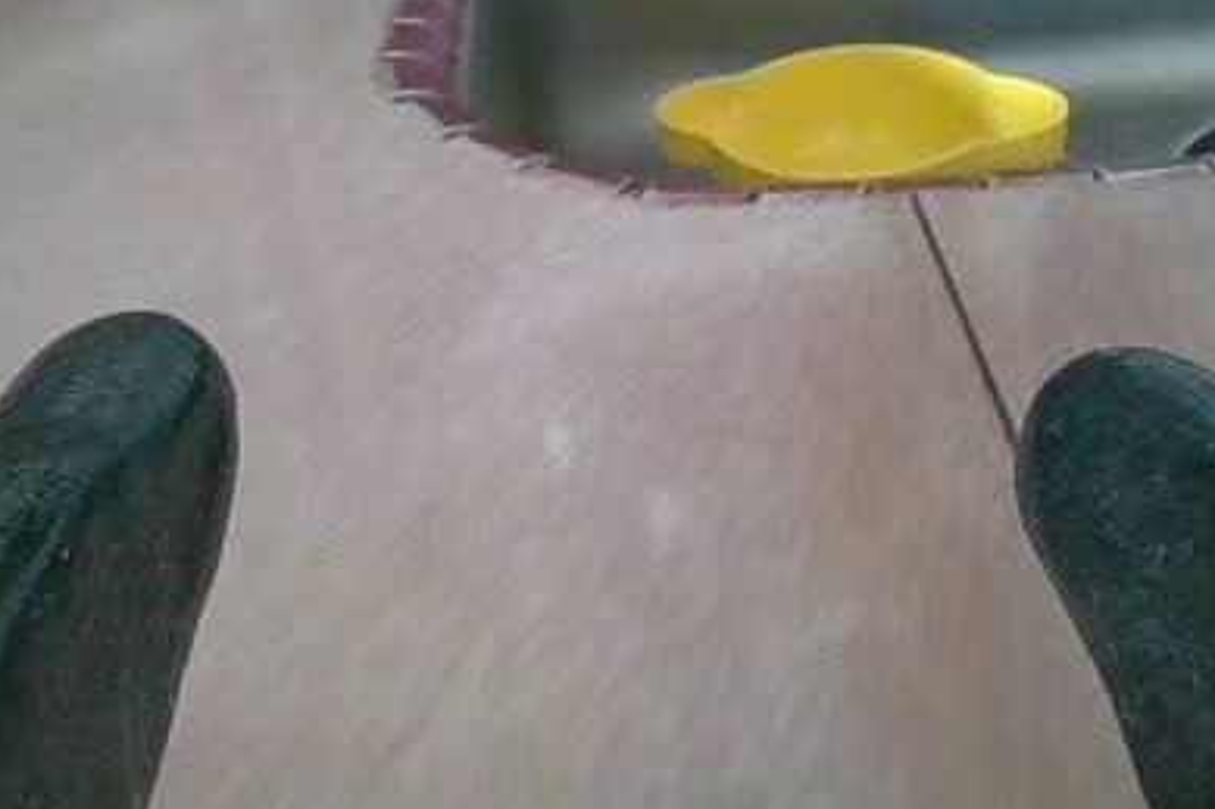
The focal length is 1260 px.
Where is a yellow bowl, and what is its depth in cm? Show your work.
Position in the image: (860, 114)
Edges: (660, 129), (1062, 97)
Apparent size = √((1062 - 660)² + (129 - 97)²) = 403 px
Actual size ≈ 14.0 cm
Distance = focal length · actual size / apparent size = 1260 · 14.0 / 403 = 43.8 cm
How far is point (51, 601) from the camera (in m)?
0.068
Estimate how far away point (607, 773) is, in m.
0.135
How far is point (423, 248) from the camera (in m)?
0.220
